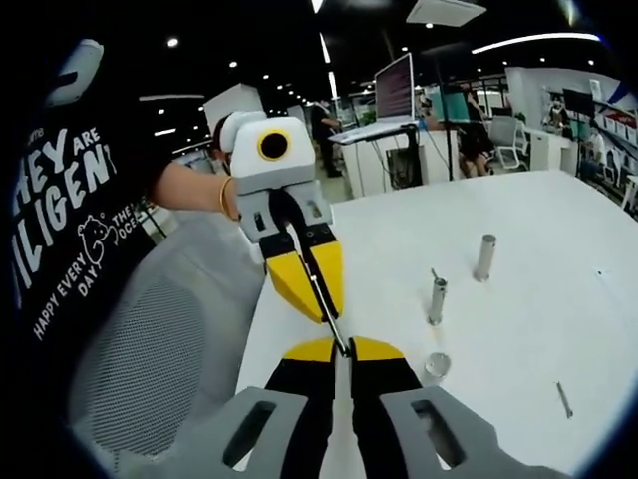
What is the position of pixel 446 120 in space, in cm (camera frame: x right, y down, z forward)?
(92.3, -100.1, 132.2)

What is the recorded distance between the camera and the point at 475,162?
5.620ft

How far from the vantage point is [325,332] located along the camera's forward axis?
0.24m

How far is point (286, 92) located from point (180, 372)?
5510mm

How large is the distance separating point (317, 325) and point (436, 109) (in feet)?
6.35

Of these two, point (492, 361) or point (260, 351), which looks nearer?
point (492, 361)

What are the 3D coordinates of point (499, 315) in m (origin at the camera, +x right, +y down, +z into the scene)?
(0.199, 0.086, 0.181)

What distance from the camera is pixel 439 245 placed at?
319 mm

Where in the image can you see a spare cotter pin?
[565, 400]

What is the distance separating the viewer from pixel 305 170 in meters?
0.18

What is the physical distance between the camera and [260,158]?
15.5 cm

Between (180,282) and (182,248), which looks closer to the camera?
(180,282)

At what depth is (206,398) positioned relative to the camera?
0.610ft

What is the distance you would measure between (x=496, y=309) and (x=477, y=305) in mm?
29

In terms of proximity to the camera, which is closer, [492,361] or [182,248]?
[492,361]

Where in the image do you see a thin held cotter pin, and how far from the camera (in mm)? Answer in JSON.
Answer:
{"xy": [329, 317], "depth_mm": 111}

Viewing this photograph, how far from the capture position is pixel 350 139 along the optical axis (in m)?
0.55

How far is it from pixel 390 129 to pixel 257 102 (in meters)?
4.21

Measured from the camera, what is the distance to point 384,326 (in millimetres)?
225
